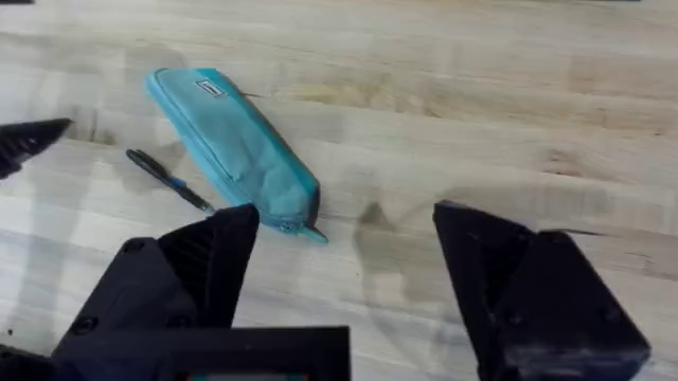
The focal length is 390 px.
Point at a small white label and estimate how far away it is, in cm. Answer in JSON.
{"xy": [208, 86], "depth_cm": 43.9}
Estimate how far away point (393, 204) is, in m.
0.441
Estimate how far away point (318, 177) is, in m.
0.459
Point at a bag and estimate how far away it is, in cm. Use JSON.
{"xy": [250, 165], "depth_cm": 39.8}
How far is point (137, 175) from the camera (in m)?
0.502
